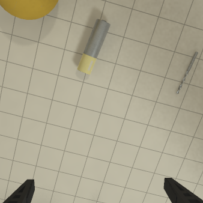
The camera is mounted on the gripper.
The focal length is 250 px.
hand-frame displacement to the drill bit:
Right 13 cm, up 5 cm and forward 18 cm
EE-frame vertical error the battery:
Up 8 cm
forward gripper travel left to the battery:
17 cm
